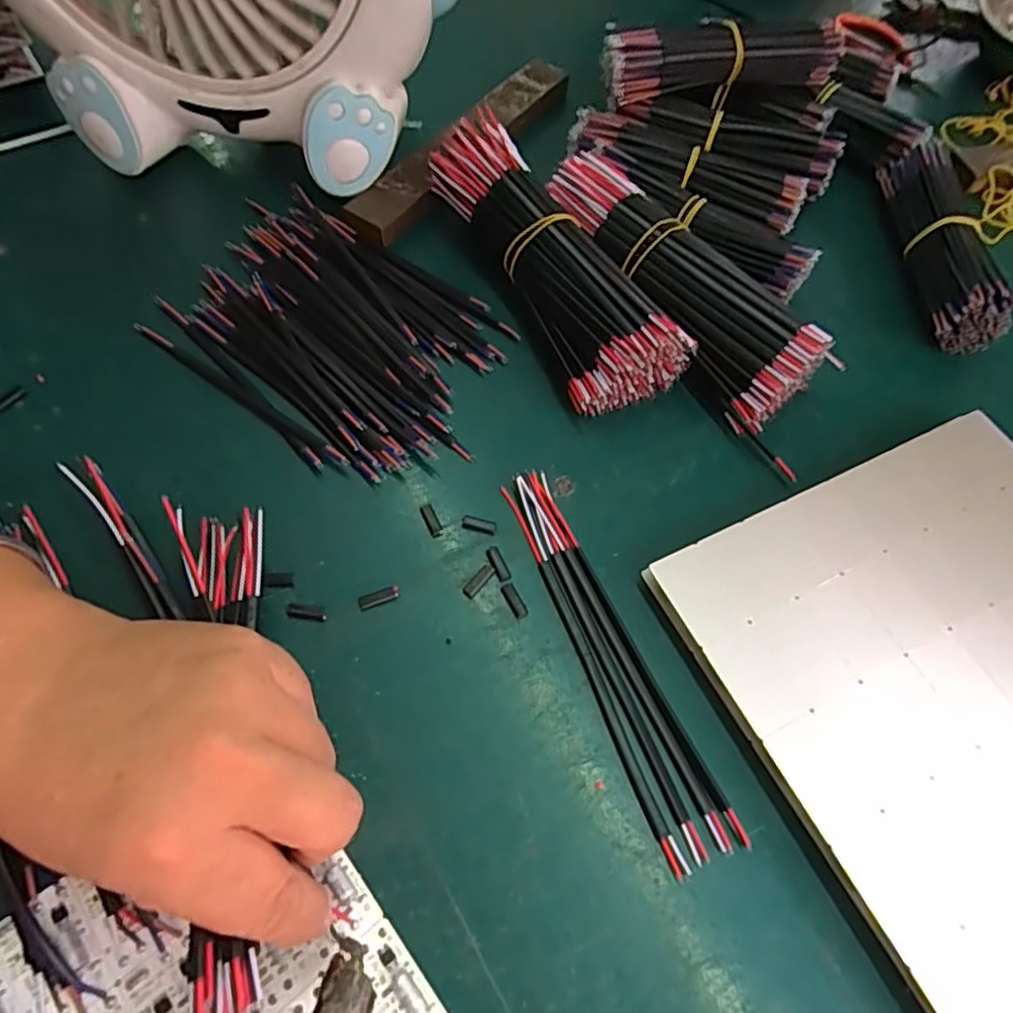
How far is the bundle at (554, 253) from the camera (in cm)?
34.2
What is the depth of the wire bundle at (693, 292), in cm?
34.8
